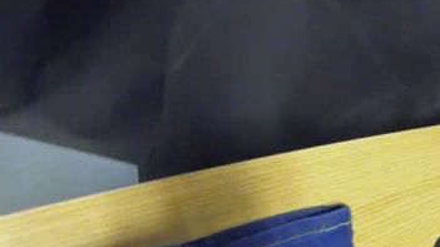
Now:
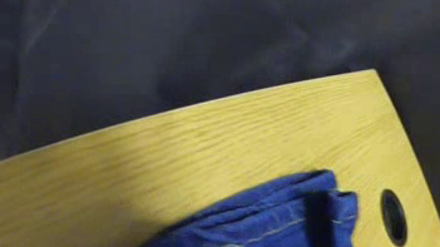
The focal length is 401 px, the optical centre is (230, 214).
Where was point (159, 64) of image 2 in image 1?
[281, 98]
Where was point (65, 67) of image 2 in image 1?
[203, 92]
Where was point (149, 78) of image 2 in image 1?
[272, 109]
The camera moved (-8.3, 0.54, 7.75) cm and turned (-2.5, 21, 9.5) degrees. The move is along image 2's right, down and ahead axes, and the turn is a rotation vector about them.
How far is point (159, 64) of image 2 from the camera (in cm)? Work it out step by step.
In image 1: (281, 98)
Lens distortion: too large to triangulate
Depth by eye ≈ 51.3 cm
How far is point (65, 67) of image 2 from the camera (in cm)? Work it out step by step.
In image 1: (203, 92)
Lens distortion: too large to triangulate
Depth by eye ≈ 52.6 cm
